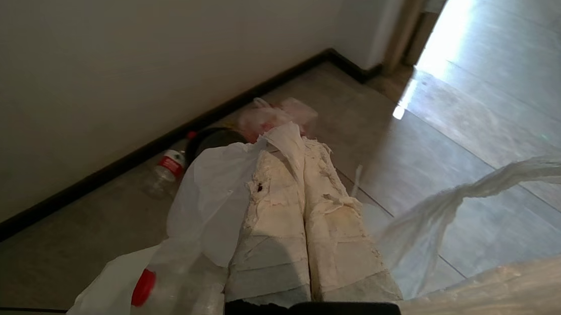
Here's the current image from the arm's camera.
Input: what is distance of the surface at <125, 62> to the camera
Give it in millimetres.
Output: Around 699 mm.
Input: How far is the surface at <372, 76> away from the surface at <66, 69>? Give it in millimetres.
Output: Around 966 mm.
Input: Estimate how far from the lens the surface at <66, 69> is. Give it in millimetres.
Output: Around 621 mm.
